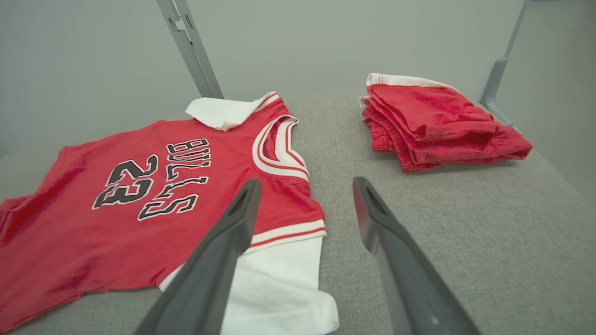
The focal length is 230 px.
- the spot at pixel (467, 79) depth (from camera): 78.3 cm.
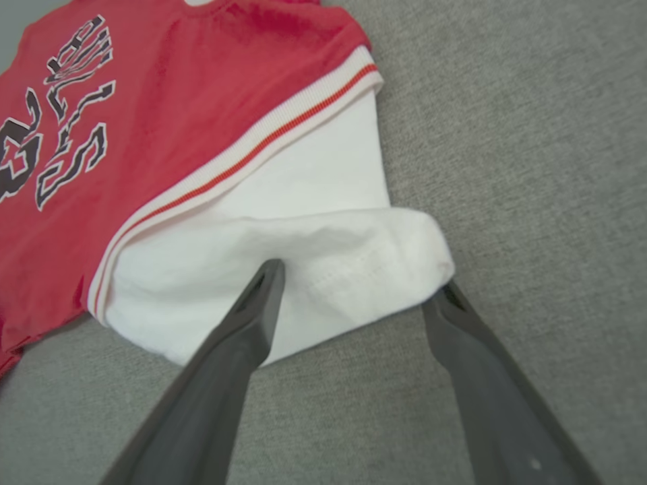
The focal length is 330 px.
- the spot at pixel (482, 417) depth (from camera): 6.2 cm.
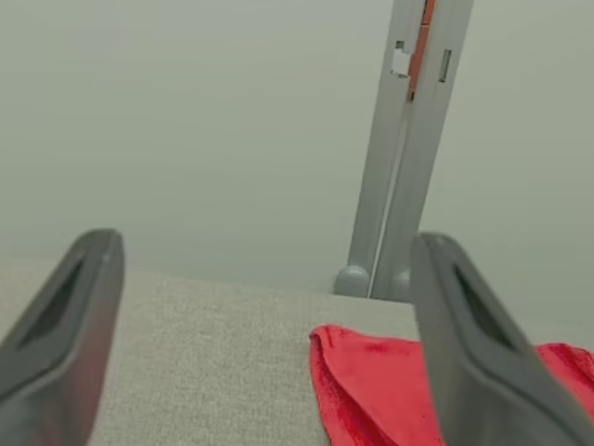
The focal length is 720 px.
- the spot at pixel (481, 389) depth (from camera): 8.2 cm.
